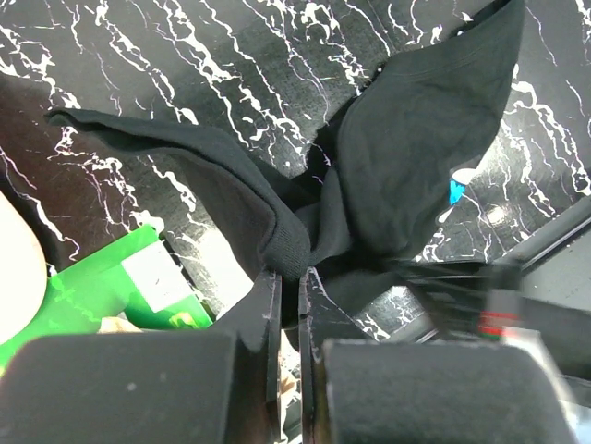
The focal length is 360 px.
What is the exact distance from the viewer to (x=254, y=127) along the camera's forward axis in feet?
1.358

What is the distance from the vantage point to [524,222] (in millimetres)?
472

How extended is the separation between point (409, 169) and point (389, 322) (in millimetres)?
196

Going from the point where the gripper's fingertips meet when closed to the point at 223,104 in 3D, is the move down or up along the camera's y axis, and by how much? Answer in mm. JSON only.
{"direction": "up", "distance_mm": 155}

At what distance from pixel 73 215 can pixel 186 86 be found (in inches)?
7.62

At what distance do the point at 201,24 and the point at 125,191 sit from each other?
0.204 metres

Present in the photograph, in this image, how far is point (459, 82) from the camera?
426mm

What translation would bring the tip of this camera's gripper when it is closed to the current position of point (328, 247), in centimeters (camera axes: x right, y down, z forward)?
(3.6, 0.4, 24.1)

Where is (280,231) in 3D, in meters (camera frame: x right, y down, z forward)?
(-0.006, 0.002, 0.141)

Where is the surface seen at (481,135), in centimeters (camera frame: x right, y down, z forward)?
(22.8, -11.1, 44.1)

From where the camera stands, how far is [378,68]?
16.63 inches

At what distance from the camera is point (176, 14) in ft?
1.274

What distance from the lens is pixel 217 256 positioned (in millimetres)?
428

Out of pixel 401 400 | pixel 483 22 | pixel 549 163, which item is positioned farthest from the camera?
pixel 549 163

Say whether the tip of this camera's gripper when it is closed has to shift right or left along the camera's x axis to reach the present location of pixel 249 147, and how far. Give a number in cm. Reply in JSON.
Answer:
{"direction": "left", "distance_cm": 5.2}

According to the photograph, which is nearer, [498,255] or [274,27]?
[274,27]

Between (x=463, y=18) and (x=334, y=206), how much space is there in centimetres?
27.5

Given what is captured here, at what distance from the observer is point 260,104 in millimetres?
412

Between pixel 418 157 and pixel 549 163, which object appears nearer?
pixel 418 157

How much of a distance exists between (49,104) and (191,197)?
0.178 metres

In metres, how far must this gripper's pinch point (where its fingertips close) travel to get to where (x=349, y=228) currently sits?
0.274

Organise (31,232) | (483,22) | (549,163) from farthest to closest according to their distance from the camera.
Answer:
(549,163) → (483,22) → (31,232)

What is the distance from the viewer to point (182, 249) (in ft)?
1.385

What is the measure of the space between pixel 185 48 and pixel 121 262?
24.9cm

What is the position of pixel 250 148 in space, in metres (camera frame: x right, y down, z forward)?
(-0.053, -0.089, 0.416)

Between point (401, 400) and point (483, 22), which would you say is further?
point (483, 22)

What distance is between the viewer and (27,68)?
0.377 m
